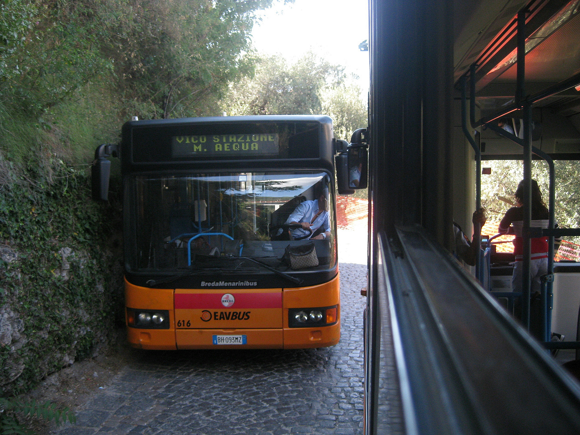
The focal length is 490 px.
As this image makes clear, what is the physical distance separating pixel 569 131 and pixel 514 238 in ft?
1.99

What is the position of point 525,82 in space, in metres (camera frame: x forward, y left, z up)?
(1.95, -0.93, 0.53)

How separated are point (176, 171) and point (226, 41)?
773cm

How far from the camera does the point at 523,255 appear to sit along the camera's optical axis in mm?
2174

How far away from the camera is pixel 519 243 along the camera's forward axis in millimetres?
2516

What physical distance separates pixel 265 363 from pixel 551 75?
4817mm

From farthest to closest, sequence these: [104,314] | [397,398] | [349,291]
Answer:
[349,291] > [104,314] > [397,398]

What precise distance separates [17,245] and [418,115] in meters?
4.33

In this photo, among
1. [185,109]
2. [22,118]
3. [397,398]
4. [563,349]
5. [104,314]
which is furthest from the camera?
[185,109]

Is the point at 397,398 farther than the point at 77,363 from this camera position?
No

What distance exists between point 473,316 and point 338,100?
28672 mm

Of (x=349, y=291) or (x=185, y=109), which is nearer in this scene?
(x=349, y=291)

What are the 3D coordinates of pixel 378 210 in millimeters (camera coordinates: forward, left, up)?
(1939, -346, 28)

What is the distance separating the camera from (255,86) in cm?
2578

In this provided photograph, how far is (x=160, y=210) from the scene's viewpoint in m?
5.46

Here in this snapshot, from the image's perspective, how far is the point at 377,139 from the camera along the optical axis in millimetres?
1930

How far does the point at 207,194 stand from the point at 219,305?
1228 millimetres

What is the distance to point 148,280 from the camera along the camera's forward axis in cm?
531

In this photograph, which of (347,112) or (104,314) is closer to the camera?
(104,314)

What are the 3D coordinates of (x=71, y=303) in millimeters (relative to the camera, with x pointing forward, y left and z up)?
(5441, 2409, -954)

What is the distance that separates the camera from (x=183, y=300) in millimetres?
5230

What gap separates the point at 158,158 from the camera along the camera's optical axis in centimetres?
549

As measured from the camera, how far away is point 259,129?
5.52 meters
